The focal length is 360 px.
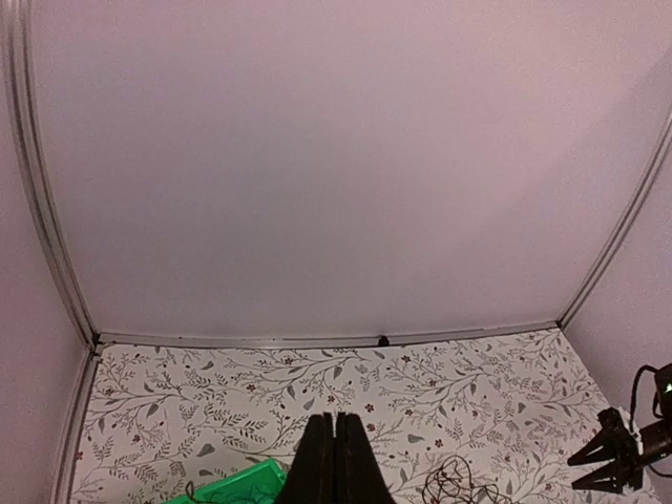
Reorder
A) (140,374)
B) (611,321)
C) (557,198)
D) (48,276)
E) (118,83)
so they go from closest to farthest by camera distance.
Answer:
(118,83)
(48,276)
(140,374)
(557,198)
(611,321)

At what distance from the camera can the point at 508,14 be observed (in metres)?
0.391

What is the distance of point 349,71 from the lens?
16.64 inches

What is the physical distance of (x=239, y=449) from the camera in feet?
1.612

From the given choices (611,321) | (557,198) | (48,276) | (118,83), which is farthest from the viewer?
(611,321)

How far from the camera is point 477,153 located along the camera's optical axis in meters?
0.524

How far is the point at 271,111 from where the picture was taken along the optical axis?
1.440ft

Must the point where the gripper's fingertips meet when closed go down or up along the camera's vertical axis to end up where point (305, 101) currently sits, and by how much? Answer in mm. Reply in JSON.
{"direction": "up", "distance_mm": 241}

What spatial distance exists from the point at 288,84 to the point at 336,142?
0.106 meters

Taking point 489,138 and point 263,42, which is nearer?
point 263,42

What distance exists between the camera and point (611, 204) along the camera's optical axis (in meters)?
0.651

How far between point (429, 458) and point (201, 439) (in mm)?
382

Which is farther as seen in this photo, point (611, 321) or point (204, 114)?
point (611, 321)

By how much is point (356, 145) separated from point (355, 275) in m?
0.243

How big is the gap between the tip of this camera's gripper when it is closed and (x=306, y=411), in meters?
0.534

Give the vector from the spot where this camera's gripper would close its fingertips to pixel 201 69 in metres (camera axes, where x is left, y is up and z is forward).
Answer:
(0.164, 0.272, 0.294)

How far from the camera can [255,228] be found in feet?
1.777

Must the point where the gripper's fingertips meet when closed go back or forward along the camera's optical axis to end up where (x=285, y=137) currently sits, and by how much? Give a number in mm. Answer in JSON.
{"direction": "forward", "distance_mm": 369}

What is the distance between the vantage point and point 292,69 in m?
0.410

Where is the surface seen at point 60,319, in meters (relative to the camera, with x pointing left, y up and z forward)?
(0.492, -0.131, 0.510)

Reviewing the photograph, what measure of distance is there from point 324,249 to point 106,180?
0.362 metres

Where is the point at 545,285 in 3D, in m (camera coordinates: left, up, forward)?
(-0.522, -0.093, 0.770)

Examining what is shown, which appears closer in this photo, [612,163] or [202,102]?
[202,102]

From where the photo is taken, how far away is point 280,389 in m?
0.601

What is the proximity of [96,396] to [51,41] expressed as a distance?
563 millimetres

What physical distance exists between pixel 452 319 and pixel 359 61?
23.09 inches

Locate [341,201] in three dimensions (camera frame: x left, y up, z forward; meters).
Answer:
(-0.014, 0.070, 0.539)
